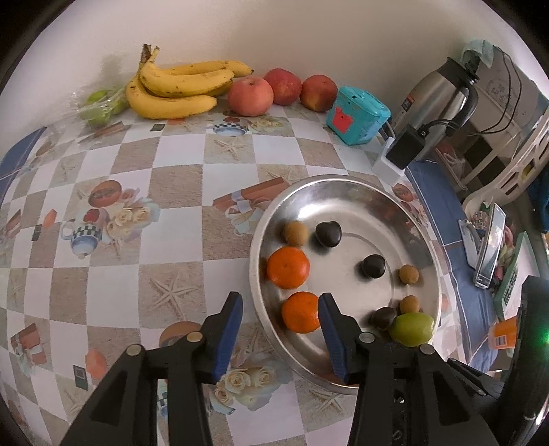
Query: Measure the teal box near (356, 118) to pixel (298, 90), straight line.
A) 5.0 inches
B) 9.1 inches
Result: A
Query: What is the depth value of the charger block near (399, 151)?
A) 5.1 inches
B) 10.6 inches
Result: B
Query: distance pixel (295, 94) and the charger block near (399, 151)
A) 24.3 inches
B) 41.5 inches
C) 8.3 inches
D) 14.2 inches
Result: C
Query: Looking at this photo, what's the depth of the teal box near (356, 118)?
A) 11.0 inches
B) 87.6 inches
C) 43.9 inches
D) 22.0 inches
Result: A
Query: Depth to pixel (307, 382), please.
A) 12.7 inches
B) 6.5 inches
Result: B
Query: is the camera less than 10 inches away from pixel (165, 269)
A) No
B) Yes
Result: B
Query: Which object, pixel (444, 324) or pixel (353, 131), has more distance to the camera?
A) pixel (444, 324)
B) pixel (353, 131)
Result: B
